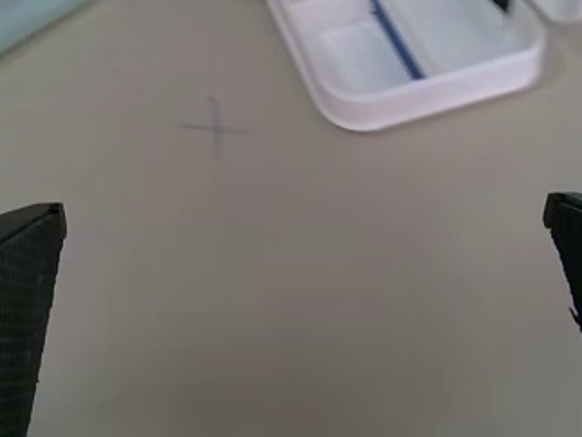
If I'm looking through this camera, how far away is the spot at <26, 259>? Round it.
about 9 centimeters

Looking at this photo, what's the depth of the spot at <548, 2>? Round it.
about 27 centimeters

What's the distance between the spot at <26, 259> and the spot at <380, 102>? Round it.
about 18 centimeters

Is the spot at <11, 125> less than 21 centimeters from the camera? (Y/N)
N

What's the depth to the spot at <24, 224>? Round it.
about 9 centimeters

